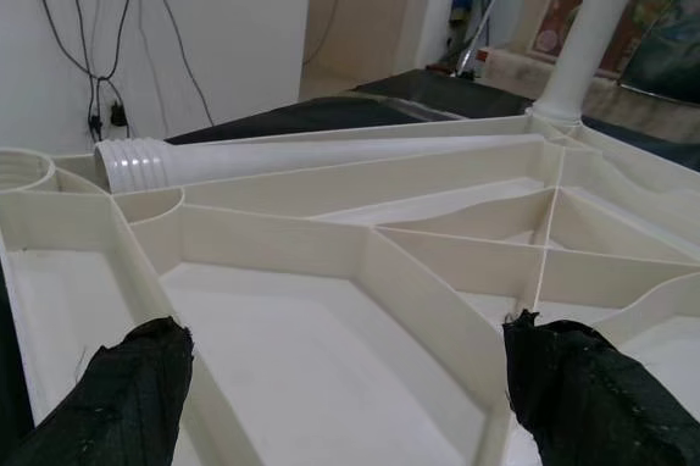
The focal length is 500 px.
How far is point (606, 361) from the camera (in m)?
0.079
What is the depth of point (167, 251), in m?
0.237
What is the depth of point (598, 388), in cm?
7.5
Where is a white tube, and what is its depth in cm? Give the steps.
Pixel: (560, 103)
Edges: (563, 50), (598, 64)
Size in the image = sqrt((598 - 563)^2 + (64 - 50)^2) = 38 px
Real size: about 3.0 cm
Depth = focal length * real size / size in the image = 500 * 3.0 / 38 = 39.5 cm
